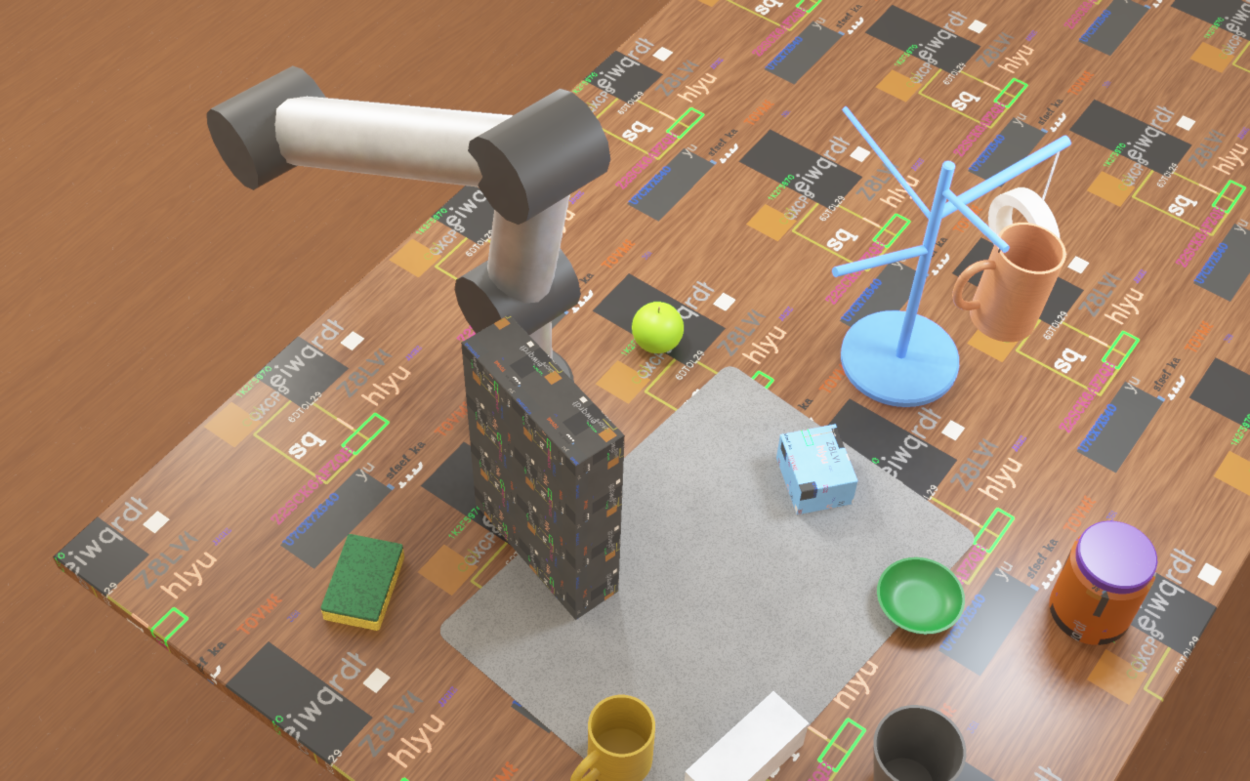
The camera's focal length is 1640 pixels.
Say how far the box at <545, 465> is from the mug at <618, 741>. I need it in cm. Number only. Answer: 31
how far away is the sponge at <362, 582> from the spot at pixel <498, 398>
I need it in cm. Number only. Answer: 30
Camera-to-sponge at <362, 582> range? I need it in cm. Number only. Answer: 178
Quick one: the spot at pixel <460, 397> nearer the lens than the mug at <618, 741>? (Y/N) Answer: N
The spot at pixel <910, 526> and the box at <545, 465>: which one is nearer to the camera? Answer: box at <545, 465>
What's the distance from my viewpoint to the spot at pixel <1039, 187>? I need it in cm. Number only. Answer: 220
distance from camera to the spot at pixel <909, 389>? I need it in cm. Number only. Answer: 197
